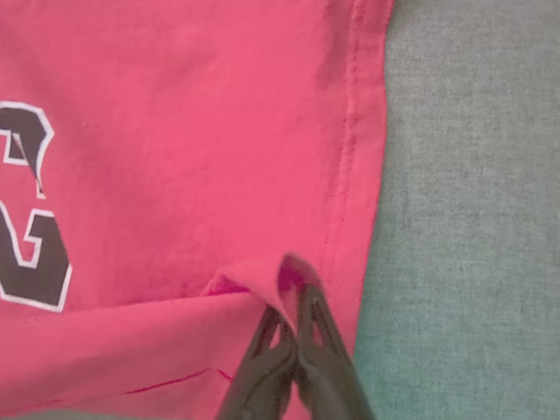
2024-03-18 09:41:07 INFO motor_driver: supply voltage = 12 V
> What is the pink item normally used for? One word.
Wearing
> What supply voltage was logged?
12 V
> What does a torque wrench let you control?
How tightly a fastener is turned
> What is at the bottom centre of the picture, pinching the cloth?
A dark gripper
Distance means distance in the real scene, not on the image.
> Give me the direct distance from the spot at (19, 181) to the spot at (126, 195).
Roughly 5.9 cm.
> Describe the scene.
A dark gripper is pinching a fold of a reddish-pink garment with dark, white-outlined print at the left. The garment lies on a plain grey-green surface that shows along the right side.
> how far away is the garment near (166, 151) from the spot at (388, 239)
Roughly 10.3 cm in a straight line.
